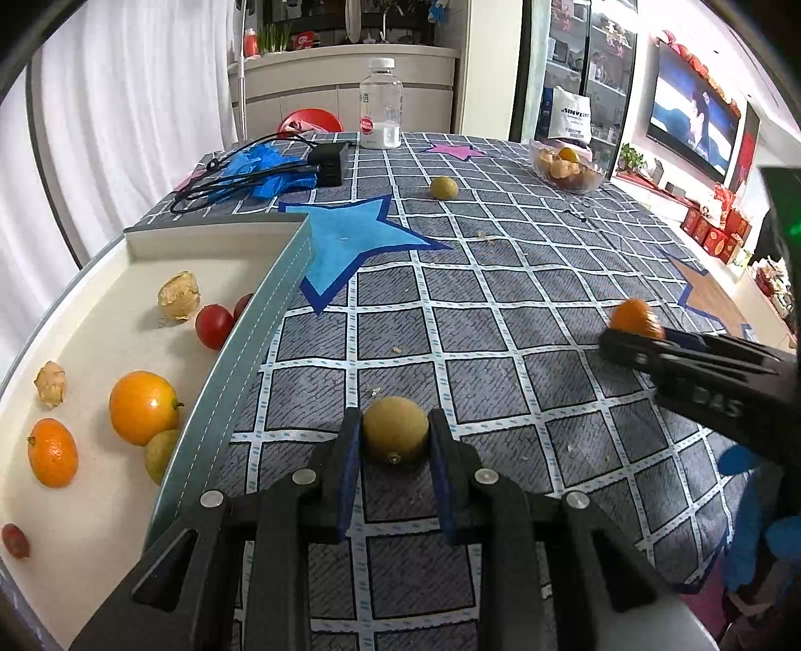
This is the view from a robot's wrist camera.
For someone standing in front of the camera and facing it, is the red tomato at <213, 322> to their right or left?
right
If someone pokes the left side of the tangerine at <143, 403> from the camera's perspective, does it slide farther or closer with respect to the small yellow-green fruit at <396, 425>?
closer
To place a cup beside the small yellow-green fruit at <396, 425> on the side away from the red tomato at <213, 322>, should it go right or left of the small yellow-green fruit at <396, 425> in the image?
right
